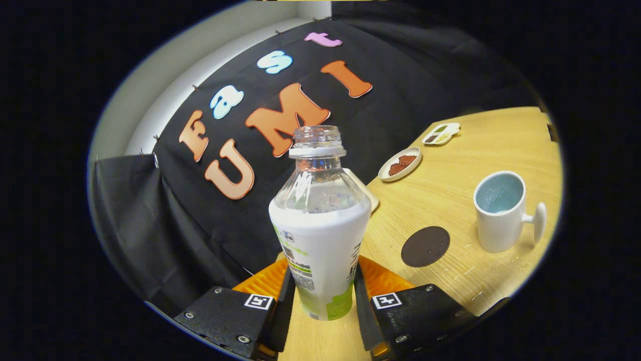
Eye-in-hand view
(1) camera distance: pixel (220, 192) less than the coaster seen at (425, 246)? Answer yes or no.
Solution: No
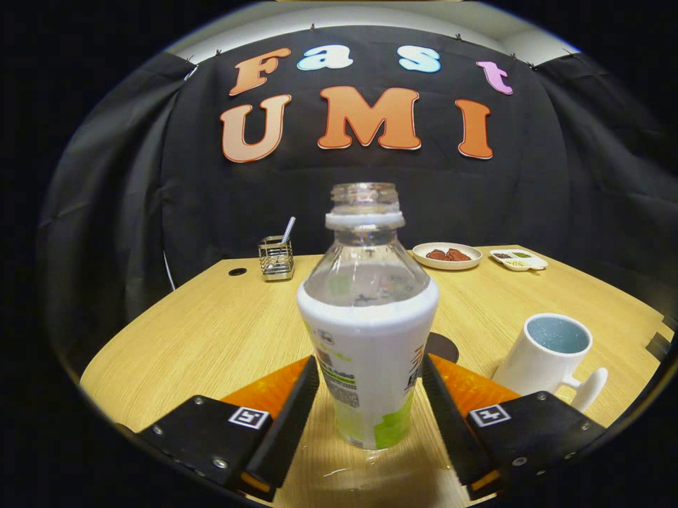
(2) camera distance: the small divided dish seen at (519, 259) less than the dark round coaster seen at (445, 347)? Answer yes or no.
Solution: No
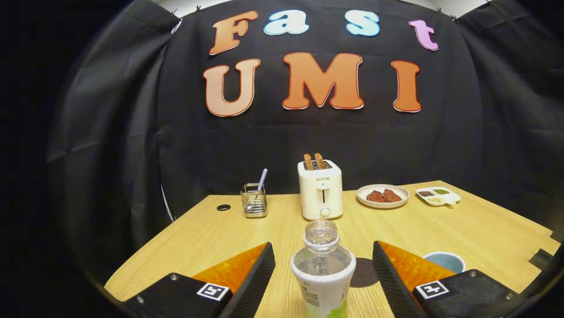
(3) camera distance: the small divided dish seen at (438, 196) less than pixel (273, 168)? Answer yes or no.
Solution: Yes
